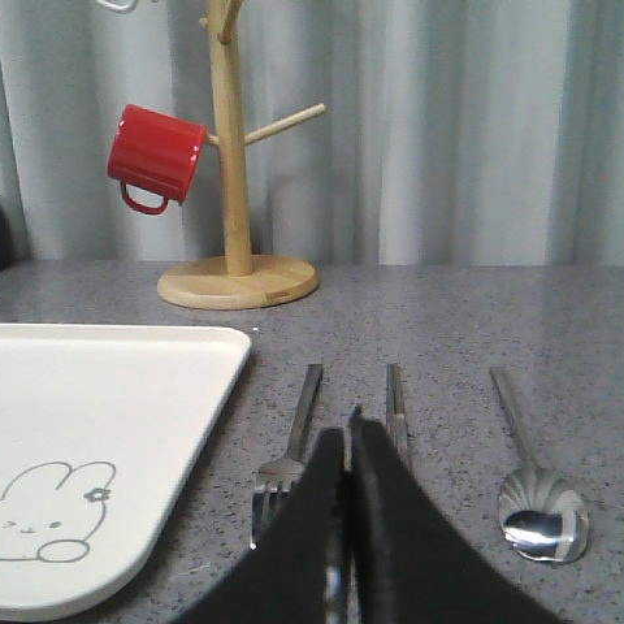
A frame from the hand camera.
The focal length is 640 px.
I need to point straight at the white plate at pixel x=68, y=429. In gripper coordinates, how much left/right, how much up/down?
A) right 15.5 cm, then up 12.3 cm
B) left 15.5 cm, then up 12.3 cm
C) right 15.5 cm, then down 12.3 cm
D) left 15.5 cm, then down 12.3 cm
D
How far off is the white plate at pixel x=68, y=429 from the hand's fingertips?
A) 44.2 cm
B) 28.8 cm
B
